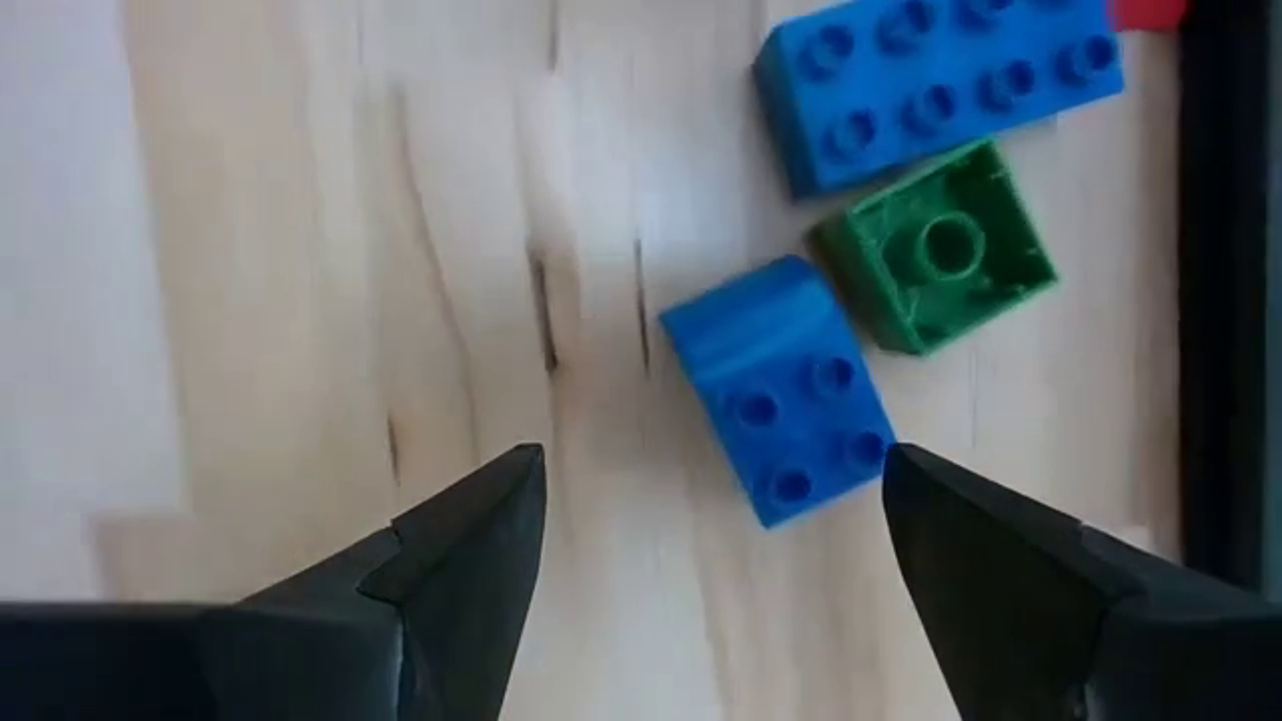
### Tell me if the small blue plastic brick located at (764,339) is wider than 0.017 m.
yes

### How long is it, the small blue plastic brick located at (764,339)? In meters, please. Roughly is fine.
Best guess, 0.05 m.

